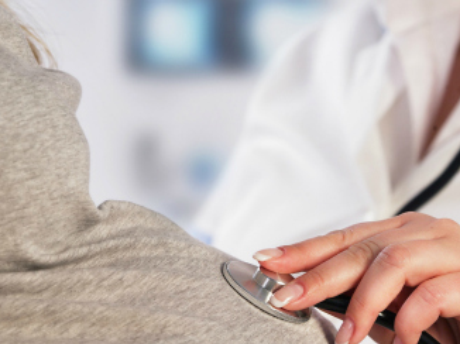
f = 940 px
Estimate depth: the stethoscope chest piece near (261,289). 0.410 metres.
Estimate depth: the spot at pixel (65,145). 0.384 metres.
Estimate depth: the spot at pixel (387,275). 0.411 metres.
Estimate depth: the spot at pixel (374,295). 0.407 metres.
